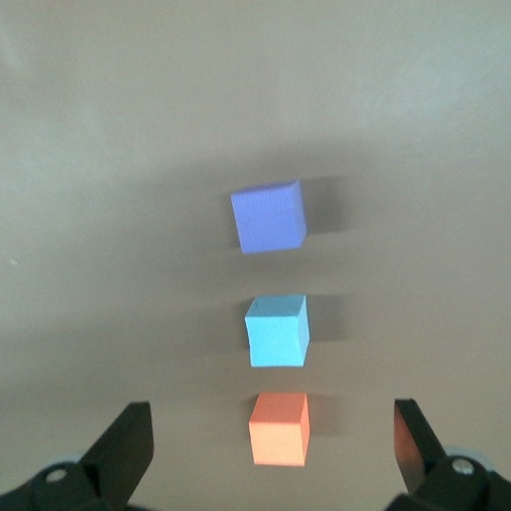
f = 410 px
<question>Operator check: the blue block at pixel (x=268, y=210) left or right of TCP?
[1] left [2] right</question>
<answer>1</answer>
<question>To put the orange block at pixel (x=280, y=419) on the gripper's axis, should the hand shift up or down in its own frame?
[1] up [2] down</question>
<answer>2</answer>
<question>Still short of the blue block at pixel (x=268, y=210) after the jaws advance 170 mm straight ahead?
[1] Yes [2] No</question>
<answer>1</answer>
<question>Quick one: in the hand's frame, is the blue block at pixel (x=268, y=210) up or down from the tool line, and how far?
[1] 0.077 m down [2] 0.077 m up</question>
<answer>2</answer>
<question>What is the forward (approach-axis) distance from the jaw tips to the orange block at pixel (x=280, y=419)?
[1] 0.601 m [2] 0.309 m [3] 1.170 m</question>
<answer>2</answer>
